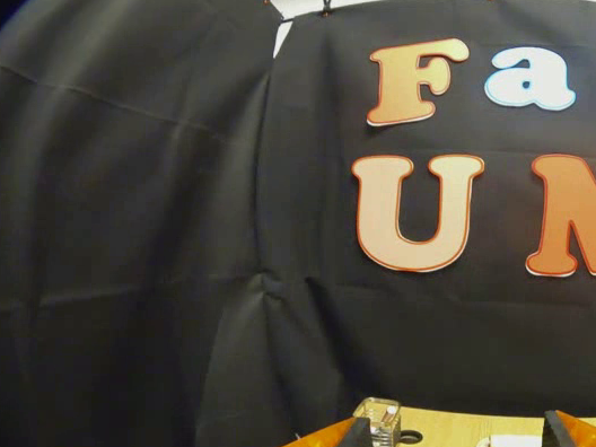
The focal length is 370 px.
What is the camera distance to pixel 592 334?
0.569 m

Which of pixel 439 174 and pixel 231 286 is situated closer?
pixel 439 174

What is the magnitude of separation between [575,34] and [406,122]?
59.2 centimetres

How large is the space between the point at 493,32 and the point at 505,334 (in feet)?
3.145

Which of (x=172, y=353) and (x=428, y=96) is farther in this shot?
(x=428, y=96)

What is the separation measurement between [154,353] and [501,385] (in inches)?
31.67

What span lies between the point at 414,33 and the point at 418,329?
97.1 cm

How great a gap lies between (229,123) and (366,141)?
0.382m

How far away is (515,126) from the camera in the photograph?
2.388 ft

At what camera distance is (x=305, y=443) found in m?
0.115

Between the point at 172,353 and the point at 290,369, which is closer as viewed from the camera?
the point at 172,353

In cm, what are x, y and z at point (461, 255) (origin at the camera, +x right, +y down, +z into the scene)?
(36.8, 8.2, 75.6)

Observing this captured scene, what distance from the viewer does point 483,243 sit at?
73.1 cm

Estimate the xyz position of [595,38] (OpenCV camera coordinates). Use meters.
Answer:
(0.732, -0.651, 0.639)

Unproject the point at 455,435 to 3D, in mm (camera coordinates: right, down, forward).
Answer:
(263, 465, 535)

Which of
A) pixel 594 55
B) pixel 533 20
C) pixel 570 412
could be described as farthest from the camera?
pixel 533 20

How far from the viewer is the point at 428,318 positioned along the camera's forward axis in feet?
2.572

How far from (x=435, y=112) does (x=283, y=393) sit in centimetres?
96.8

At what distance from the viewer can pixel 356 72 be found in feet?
3.297

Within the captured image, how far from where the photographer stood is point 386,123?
0.917 m

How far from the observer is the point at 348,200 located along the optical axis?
944mm

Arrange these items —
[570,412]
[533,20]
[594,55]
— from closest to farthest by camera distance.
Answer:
1. [570,412]
2. [594,55]
3. [533,20]

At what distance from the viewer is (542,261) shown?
649 millimetres
